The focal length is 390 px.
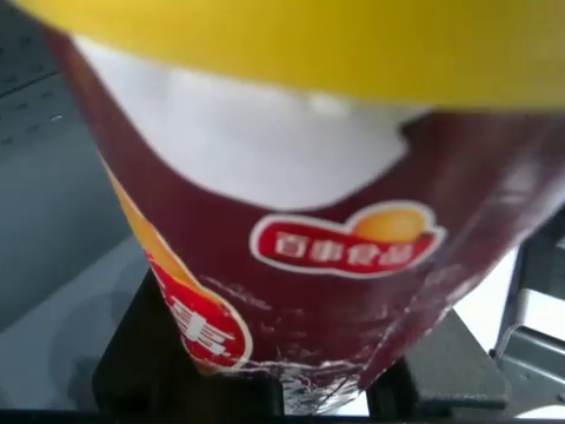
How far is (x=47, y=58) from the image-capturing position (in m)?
0.27

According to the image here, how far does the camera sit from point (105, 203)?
271 mm

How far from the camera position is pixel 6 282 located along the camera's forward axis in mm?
216

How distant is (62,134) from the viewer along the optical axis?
0.990 feet

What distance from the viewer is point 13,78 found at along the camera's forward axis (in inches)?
9.87

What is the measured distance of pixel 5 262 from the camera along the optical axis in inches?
8.79
